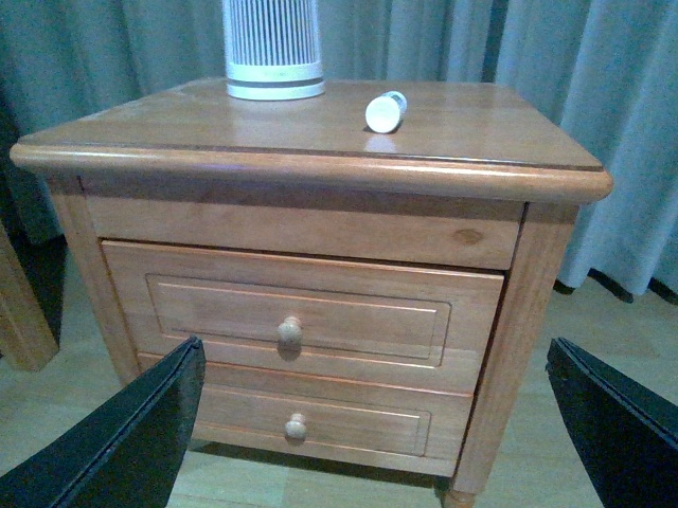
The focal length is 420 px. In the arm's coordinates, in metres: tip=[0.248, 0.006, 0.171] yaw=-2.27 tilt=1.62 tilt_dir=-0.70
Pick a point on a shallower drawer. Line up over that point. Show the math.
Shallower drawer: at (308, 417)
Going straight down, the gripper lands at: (371, 429)
Offset right in the picture ≈ -0.053 m
Offset up in the picture ≈ 0.278 m
Picture right, in the arm's axes = (cos(yaw), sin(yaw)) = (cos(-2.27), sin(-2.27)) = (-0.644, -0.765)
Picture up, in the arm's axes = (-sin(yaw), cos(yaw)) = (0.765, -0.644)
Move = offset right · picture right + offset up · picture up = -0.053 · (-0.644, -0.765) + 0.278 · (0.765, -0.644) = (0.247, -0.138) m
Target = tip + move = (0.248, 0.006) + (0.247, -0.138) = (0.495, -0.132) m
Distance to move = √(0.247² + (-0.138)²) = 0.283 m
Lined up before moving (within 0.02 m)? 0.283 ≥ 0.02, so no
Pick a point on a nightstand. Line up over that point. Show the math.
Nightstand: at (319, 160)
Going straight down, the gripper lands at: (371, 429)
Offset right in the picture ≈ -0.023 m
Offset up in the picture ≈ 0.238 m
Picture right, in the arm's axes = (cos(yaw), sin(yaw)) = (cos(-2.27), sin(-2.27)) = (-0.644, -0.765)
Picture up, in the arm's axes = (-sin(yaw), cos(yaw)) = (0.765, -0.644)
Move = offset right · picture right + offset up · picture up = -0.023 · (-0.644, -0.765) + 0.238 · (0.765, -0.644) = (0.197, -0.136) m
Target = tip + move = (0.248, 0.006) + (0.197, -0.136) = (0.445, -0.130) m
Distance to move = √(0.197² + (-0.136)²) = 0.239 m
Lined up before moving (within 0.02 m)? 0.239 ≥ 0.02, so no
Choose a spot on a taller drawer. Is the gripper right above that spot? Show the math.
Taller drawer: at (302, 312)
Going straight down, the gripper lands at: (371, 429)
Offset right in the picture ≈ -0.049 m
Offset up in the picture ≈ 0.265 m
Picture right, in the arm's axes = (cos(yaw), sin(yaw)) = (cos(-2.27), sin(-2.27)) = (-0.644, -0.765)
Picture up, in the arm's axes = (-sin(yaw), cos(yaw)) = (0.765, -0.644)
Move = offset right · picture right + offset up · picture up = -0.049 · (-0.644, -0.765) + 0.265 · (0.765, -0.644) = (0.234, -0.133) m
Target = tip + move = (0.248, 0.006) + (0.234, -0.133) = (0.482, -0.127) m
Distance to move = √(0.234² + (-0.133)²) = 0.269 m
Lined up (within 0.02 m)? 0.269 ≥ 0.02, so no
